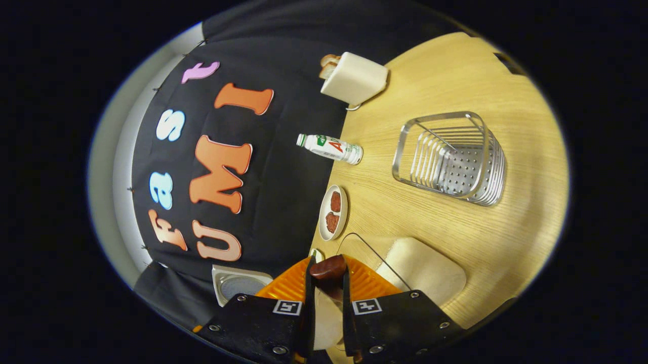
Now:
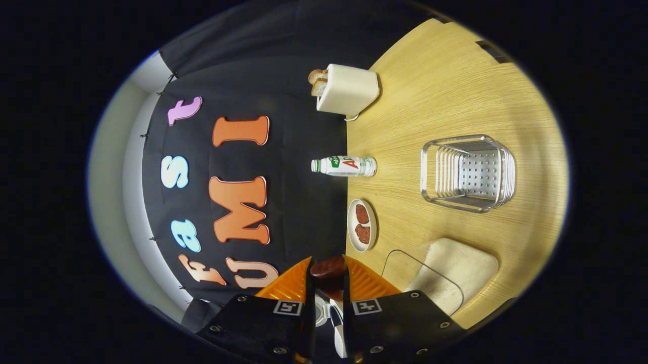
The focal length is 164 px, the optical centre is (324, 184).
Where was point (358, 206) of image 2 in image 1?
[335, 193]
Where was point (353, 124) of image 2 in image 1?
[353, 114]
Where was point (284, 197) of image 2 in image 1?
[265, 171]
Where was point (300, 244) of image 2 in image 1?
[268, 221]
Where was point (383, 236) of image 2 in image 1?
[350, 227]
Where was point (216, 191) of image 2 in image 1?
[203, 150]
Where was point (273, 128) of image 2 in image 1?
[274, 101]
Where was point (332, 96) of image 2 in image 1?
[337, 81]
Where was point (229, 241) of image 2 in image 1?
[200, 203]
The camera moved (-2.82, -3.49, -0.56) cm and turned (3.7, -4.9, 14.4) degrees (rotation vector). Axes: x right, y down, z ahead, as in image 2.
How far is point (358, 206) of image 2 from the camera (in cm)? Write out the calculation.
Match in image 1: (335, 193)
Lens distortion: small
Without the rotation = (335, 193) rotated by (-3.7, 4.9, -14.4) degrees = (352, 199)
Disparity in y = 199 − 206 = -7 px, too small to triangulate
Depth ≈ 56.6 cm
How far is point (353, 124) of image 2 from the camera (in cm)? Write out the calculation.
Match in image 1: (353, 114)
Lens distortion: too large to triangulate
Depth ≈ 57.4 cm
